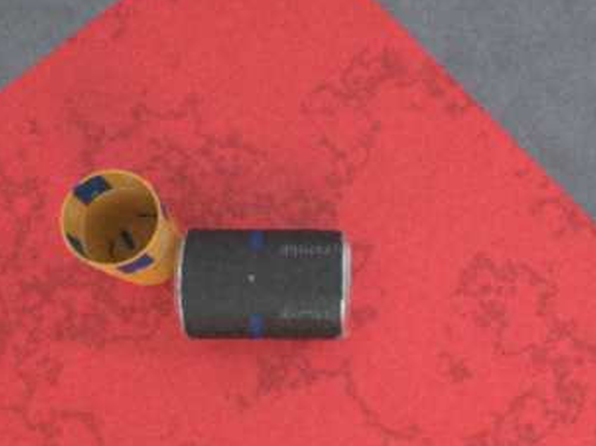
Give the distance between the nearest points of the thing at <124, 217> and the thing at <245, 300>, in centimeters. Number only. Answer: 0.6
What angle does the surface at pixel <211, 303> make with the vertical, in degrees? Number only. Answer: 60
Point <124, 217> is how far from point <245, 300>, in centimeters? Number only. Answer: 12.9
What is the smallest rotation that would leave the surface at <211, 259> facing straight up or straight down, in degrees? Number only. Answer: 15
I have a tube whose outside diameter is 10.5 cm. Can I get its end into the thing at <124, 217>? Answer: no
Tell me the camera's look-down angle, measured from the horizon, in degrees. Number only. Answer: 74
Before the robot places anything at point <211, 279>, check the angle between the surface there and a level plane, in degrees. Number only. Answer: 6
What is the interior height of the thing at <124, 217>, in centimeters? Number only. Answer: 8.6
